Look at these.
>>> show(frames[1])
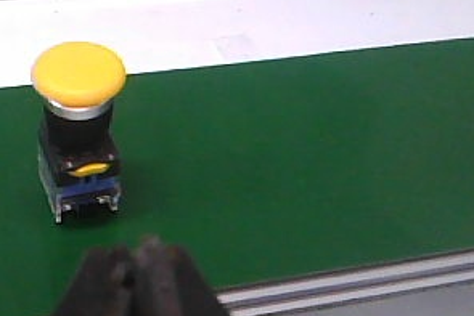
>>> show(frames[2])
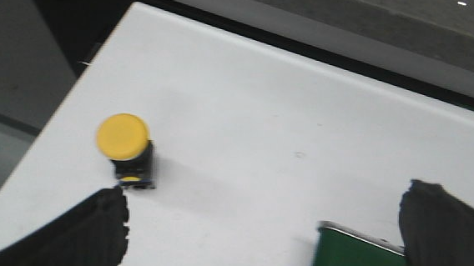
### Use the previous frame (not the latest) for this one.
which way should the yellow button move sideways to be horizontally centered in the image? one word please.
Right

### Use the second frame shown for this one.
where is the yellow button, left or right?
Left

